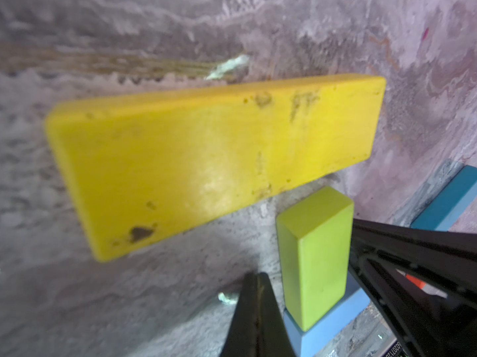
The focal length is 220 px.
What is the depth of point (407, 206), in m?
0.166
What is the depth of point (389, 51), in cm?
9.4
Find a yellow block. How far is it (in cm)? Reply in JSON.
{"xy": [165, 159], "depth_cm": 4.5}
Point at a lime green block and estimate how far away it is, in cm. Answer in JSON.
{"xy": [315, 224], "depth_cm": 8.4}
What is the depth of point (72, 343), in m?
0.063
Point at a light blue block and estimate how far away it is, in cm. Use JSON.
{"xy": [437, 218], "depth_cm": 18.1}
